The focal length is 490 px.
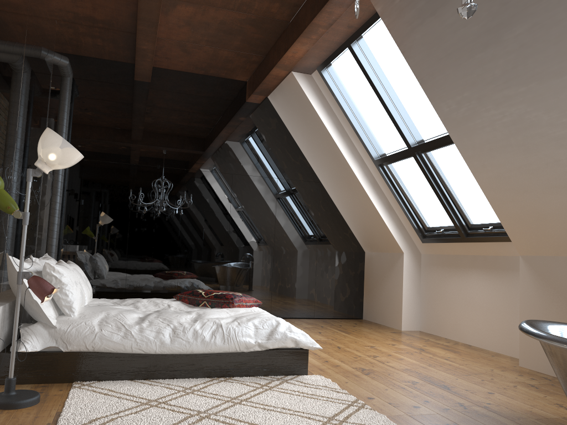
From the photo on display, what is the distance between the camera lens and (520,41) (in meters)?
3.28

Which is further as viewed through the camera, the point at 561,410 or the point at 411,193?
the point at 411,193

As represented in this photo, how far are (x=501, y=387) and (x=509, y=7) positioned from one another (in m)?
2.67

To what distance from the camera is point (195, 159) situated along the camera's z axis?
6.77 m

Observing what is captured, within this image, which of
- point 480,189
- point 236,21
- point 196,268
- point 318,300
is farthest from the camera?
point 318,300

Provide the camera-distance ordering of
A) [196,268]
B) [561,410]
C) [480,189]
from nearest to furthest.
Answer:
[561,410] < [480,189] < [196,268]

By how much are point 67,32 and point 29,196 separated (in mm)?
3667

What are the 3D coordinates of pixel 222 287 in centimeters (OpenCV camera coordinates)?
(-83, 103, 676)

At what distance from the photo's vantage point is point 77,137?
6.33m

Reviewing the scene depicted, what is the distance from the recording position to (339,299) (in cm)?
728

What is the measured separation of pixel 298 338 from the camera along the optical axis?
362cm

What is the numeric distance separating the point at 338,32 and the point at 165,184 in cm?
305

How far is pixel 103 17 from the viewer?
17.4ft

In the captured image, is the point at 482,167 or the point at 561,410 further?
the point at 482,167

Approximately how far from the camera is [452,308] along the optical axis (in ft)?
19.1

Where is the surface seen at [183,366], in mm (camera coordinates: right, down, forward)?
(-700, 1070, 3421)

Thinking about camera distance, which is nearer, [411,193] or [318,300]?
[411,193]

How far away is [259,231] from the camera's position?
697 cm

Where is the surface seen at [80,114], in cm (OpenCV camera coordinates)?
(-263, -127, 635)

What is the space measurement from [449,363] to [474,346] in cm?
113

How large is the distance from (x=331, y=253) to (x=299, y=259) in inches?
20.2

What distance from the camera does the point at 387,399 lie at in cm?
317

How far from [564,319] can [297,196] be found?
13.0 feet
